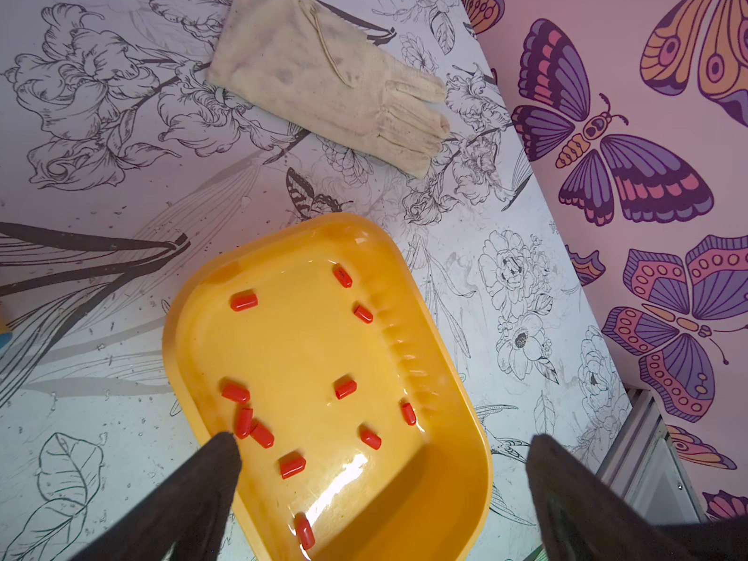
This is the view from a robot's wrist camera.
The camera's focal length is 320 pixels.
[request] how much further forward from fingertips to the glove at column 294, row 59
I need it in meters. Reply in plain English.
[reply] Approximately 0.298 m.
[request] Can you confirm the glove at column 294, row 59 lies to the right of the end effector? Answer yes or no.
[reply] No
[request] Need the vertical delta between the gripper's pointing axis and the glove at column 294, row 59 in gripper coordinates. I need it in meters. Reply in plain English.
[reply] Should be 0.121 m up.
